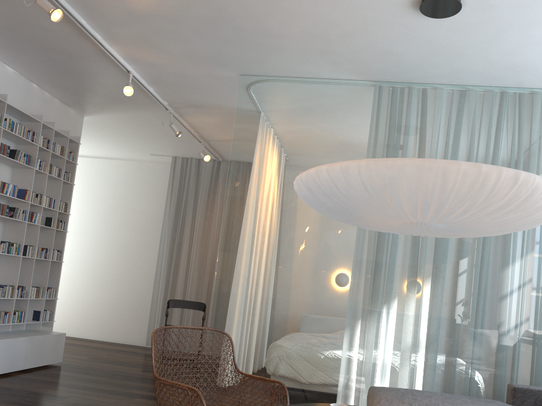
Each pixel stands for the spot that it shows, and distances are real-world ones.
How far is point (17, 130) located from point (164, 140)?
2.25m

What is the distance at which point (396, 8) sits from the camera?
331 cm

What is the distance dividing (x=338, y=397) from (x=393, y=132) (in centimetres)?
213

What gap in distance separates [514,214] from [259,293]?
223cm

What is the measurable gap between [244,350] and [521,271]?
2.21 m

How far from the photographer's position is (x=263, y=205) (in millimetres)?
4336

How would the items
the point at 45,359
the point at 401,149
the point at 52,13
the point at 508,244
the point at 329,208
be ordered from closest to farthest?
the point at 329,208, the point at 52,13, the point at 508,244, the point at 401,149, the point at 45,359

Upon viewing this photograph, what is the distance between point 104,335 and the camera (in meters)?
7.80

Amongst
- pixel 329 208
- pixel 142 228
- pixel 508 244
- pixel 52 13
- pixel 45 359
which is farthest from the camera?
pixel 142 228

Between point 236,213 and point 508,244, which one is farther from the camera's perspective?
point 236,213

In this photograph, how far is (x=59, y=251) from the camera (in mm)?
5651

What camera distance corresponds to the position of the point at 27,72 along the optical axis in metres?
5.13

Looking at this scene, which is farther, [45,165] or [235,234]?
[45,165]

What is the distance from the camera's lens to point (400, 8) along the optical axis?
10.8 feet

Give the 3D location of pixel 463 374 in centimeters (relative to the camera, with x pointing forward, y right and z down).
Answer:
(383, 143, 127)

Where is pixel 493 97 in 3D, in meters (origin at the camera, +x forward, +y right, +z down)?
(4.17, 1.73, -0.82)

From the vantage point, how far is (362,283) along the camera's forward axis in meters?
4.08

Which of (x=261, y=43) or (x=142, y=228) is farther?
(x=142, y=228)

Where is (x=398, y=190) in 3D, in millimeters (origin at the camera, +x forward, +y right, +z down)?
(2408, 580, -57)

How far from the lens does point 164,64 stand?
4576mm

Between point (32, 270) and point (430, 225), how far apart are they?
12.9 feet

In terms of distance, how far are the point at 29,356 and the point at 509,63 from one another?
4.81m

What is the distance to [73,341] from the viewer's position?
24.4 feet
